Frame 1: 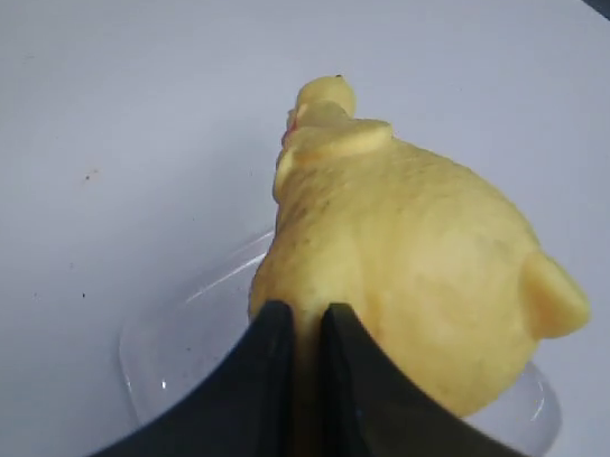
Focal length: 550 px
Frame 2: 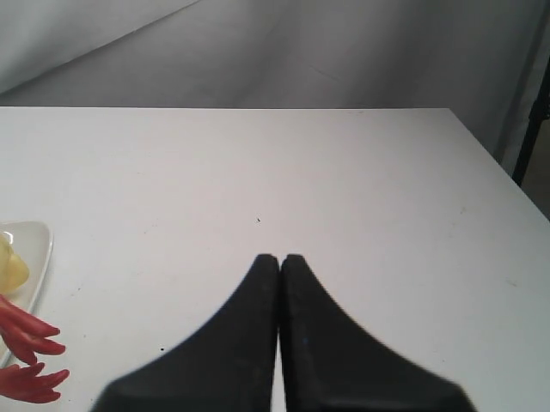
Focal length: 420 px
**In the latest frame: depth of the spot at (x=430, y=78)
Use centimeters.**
82.1 centimeters

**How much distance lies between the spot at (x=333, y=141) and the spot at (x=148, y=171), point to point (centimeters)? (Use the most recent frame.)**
25.0 centimeters

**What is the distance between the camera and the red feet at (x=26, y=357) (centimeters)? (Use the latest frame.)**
23.9 centimeters

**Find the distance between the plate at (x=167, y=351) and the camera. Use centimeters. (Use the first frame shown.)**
9.1 centimeters

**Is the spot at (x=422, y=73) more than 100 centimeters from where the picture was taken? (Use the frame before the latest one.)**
No

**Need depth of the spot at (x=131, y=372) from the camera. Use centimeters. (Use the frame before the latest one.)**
8.4 centimeters

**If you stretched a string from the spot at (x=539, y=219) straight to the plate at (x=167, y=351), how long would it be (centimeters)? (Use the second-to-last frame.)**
43.1 centimeters

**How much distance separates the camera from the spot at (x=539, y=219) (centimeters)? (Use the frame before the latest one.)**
46.3 centimeters

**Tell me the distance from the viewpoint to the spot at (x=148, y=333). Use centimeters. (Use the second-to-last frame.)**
40.7 centimeters

